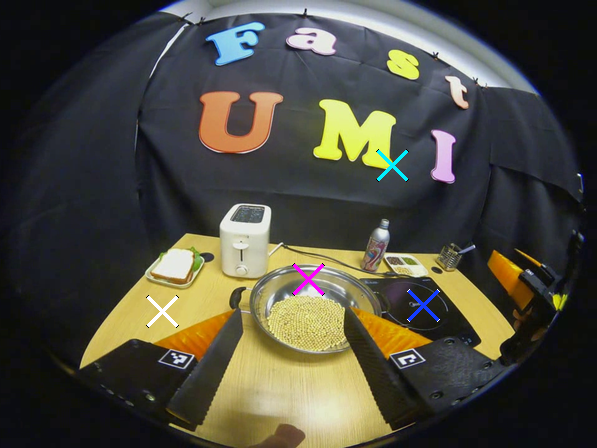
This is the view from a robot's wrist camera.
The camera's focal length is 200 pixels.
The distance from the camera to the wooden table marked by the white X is thirty centimetres.
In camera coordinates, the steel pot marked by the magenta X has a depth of forty-three centimetres.
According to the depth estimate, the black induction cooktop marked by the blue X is thirty-six centimetres from the camera.
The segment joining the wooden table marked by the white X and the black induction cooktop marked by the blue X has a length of fifty-seven centimetres.
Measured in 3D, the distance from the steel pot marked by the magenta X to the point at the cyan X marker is sixty-two centimetres.
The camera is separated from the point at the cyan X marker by seventy-two centimetres.
